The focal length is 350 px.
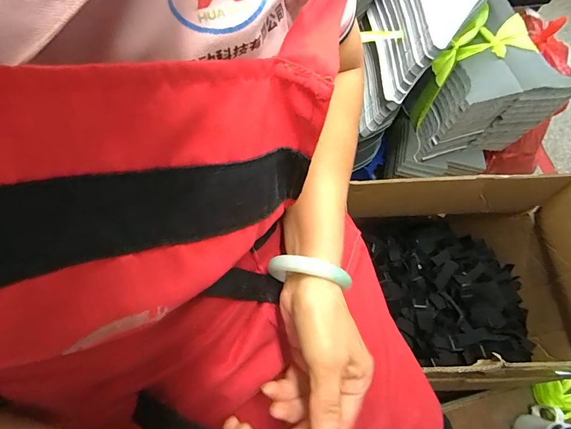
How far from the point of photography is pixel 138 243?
0.607 ft

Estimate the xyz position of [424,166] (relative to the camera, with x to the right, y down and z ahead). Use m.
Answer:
(0.339, -0.115, 0.855)

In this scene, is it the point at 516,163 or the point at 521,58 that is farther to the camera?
the point at 516,163

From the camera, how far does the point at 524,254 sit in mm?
842

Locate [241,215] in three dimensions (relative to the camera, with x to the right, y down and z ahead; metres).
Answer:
(-0.027, 0.001, 0.211)

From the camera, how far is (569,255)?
69.2 centimetres

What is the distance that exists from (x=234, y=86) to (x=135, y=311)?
4.97 inches

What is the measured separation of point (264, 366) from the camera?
333 mm

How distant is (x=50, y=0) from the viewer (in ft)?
0.397

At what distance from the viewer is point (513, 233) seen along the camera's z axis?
883mm

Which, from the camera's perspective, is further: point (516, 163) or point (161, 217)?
point (516, 163)

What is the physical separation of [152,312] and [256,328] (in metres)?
0.146

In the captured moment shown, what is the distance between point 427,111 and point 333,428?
0.765m

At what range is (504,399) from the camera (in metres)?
0.814

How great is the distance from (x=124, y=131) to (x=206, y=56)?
1.95 inches

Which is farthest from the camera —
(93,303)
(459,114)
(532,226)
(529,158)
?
(529,158)

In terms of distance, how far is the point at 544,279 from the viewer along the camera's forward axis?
78.2 cm

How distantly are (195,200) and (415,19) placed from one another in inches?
19.32

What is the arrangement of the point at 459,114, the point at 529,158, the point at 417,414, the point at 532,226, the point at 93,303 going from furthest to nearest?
the point at 529,158 → the point at 532,226 → the point at 459,114 → the point at 417,414 → the point at 93,303

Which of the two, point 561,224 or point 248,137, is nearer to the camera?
point 248,137

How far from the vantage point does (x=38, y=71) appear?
127mm

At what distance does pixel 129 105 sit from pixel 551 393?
0.987 meters

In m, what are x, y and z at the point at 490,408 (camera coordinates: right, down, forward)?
(0.490, 0.465, 0.818)
